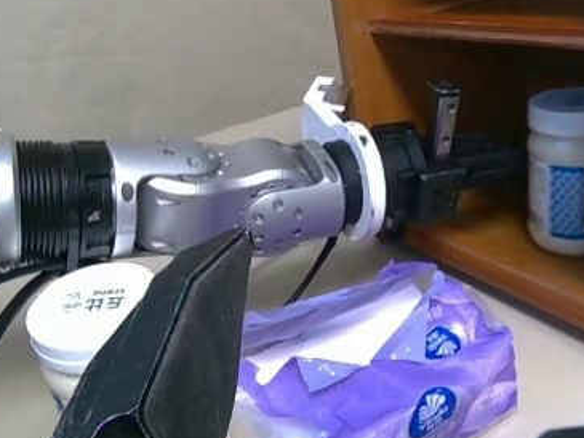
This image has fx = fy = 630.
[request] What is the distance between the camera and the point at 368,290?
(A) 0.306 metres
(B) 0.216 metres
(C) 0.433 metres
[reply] A
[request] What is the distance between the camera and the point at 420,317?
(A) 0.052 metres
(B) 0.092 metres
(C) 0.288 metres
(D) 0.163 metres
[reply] C
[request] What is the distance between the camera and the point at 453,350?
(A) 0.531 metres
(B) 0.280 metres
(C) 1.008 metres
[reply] B
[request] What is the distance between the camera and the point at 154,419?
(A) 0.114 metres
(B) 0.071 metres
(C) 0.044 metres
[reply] B
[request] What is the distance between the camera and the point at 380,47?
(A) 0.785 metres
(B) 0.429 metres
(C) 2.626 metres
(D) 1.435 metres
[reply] B
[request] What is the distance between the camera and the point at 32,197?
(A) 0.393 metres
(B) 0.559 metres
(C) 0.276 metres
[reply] C
